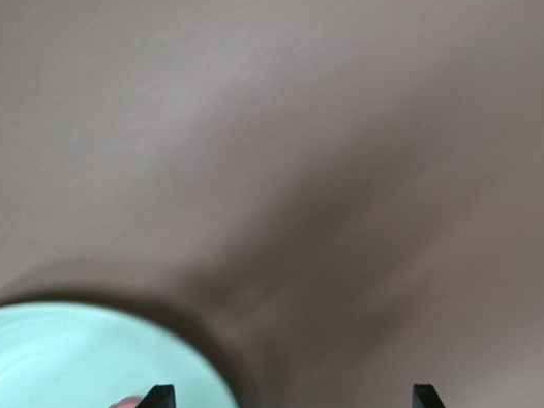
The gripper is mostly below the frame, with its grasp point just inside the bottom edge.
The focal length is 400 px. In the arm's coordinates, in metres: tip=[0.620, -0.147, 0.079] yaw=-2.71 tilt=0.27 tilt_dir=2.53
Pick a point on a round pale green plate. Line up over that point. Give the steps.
Round pale green plate: at (63, 360)
Where the gripper would land: (284, 300)
Gap right in the picture ≈ -0.129 m
Gap up in the picture ≈ -0.023 m
Picture right, in the arm's axes = (cos(yaw), sin(yaw)) = (cos(-2.71), sin(-2.71)) = (-0.908, -0.418)
Picture up, in the arm's axes = (-sin(yaw), cos(yaw)) = (0.418, -0.908)
Move = gap right × picture right + gap up × picture up = -0.129 × (-0.908, -0.418) + (-0.023) × (0.418, -0.908) = (0.108, 0.075) m
New position = tip + move = (0.620, -0.147) + (0.108, 0.075) = (0.728, -0.072) m
Distance to move = √(0.108² + 0.075²) = 0.131 m
Lined up already (within 0.02 m)? 0.131 ≥ 0.02, so no
